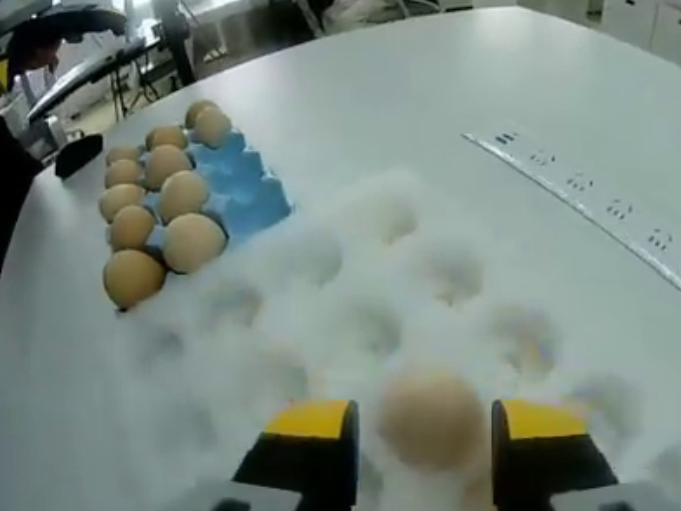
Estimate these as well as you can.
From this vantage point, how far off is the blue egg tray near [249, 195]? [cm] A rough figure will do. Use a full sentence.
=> From where the picture was taken, the blue egg tray near [249, 195] is about 26 cm away.
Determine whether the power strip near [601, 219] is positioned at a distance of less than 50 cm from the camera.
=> Yes.
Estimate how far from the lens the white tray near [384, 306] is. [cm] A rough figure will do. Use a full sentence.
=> Along the camera's viewing axis, the white tray near [384, 306] is 17 cm out.
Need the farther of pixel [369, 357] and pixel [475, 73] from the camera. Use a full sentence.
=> Depth comparison of pixel [369, 357] and pixel [475, 73]: the farther is pixel [475, 73].
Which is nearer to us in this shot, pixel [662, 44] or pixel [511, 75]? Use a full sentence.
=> Of pixel [662, 44] and pixel [511, 75], the camera is closer to pixel [511, 75].
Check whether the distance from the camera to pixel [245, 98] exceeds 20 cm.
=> Yes.
